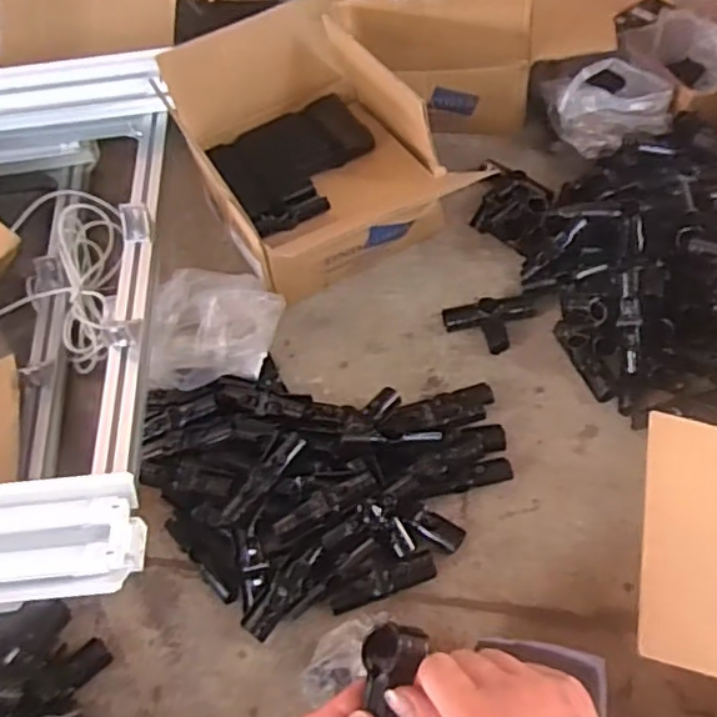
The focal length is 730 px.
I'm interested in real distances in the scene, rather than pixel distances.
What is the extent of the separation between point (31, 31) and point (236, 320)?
79.3cm

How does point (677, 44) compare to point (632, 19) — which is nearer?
point (677, 44)

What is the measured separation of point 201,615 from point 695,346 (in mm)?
709

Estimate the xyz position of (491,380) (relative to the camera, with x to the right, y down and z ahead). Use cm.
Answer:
(18.5, 3.0, 101.8)

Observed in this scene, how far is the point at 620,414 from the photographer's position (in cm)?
97.0

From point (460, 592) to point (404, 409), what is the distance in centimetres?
24.2

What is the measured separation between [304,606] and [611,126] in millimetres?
887

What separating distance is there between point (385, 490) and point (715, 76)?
0.975m

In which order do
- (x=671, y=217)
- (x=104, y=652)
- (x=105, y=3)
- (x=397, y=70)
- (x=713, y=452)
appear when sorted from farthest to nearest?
(x=105, y=3) > (x=397, y=70) > (x=671, y=217) > (x=104, y=652) > (x=713, y=452)

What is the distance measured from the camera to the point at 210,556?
2.907 feet

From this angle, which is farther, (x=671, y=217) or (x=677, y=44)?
(x=677, y=44)

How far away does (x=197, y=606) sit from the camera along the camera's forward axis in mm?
896

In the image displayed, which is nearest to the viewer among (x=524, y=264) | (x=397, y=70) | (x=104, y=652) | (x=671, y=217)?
(x=104, y=652)

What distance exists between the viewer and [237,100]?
1.171m

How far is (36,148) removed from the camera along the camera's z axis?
122.7 centimetres

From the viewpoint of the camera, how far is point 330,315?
1126 millimetres

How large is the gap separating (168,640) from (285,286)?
0.517 m

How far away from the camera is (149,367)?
963mm

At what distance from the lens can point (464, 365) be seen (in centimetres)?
103.9

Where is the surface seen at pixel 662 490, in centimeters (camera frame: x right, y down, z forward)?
(30.9, 13.4, 74.2)

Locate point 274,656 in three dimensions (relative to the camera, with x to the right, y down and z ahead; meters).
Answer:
(-0.099, 0.351, 0.860)

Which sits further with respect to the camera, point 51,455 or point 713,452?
point 51,455

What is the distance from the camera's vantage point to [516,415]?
0.986 m
